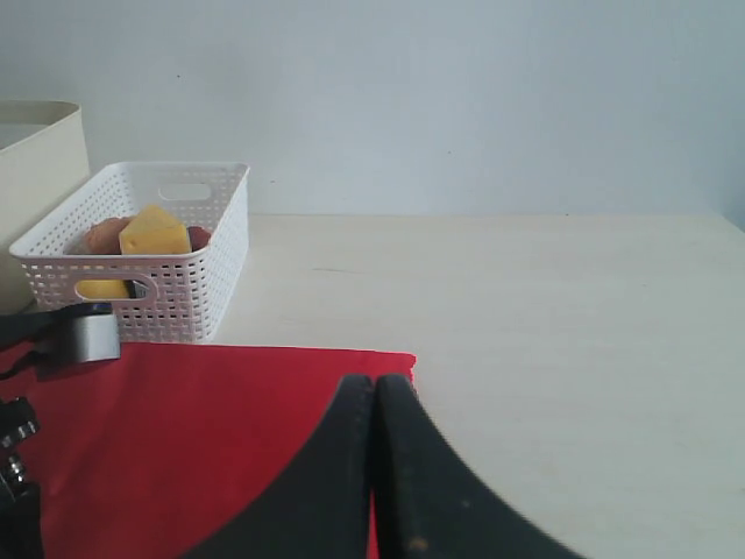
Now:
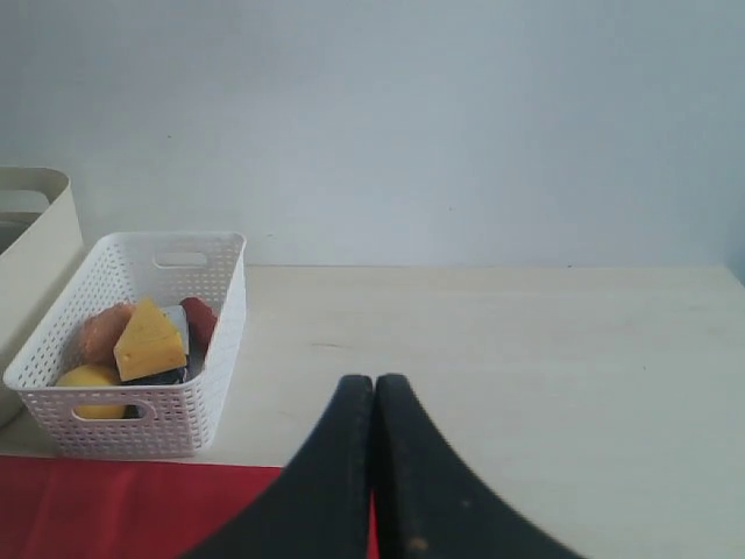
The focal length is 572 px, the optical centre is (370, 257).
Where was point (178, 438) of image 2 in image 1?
[180, 325]
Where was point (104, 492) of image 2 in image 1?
[103, 368]
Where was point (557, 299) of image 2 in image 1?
[555, 237]
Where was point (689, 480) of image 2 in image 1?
[694, 367]
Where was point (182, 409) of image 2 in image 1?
[185, 287]
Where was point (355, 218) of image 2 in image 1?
[356, 162]
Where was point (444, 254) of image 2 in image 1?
[443, 201]
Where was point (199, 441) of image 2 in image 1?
[201, 331]
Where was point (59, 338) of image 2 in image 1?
[64, 238]
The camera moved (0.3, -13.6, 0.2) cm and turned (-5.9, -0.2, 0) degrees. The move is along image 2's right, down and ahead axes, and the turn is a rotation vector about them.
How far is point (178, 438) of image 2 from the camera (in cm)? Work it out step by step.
In image 1: (180, 325)
Lens distortion: small
Without the rotation = (180, 325) rotated by (5.9, 0.2, 0) degrees = (184, 266)
Parallax in y = 266 − 438 = -172 px
Pixels from centre = 266 − 257 = 9 px
Depth = (focal length × move down − pixels from centre × move ahead) / parallax = (572 × (-13.6) − 9 × 0.2) / (-172) = (-7779.2 − 1.8) / (-172) = -7781 / (-172) = 45.2 cm
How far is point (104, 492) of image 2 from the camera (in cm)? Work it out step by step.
In image 1: (103, 368)
Lens distortion: small
Without the rotation = (103, 368) rotated by (5.9, 0.2, 0) degrees = (109, 308)
Parallax in y = 308 − 492 = -184 px
Pixels from centre = 308 − 257 = 51 px
Depth = (focal length × move down − pixels from centre × move ahead) / parallax = (572 × (-13.6) − 51 × 0.2) / (-184) = (-7779.2 − 10.2) / (-184) = -7789.4 / (-184) = 42.3 cm
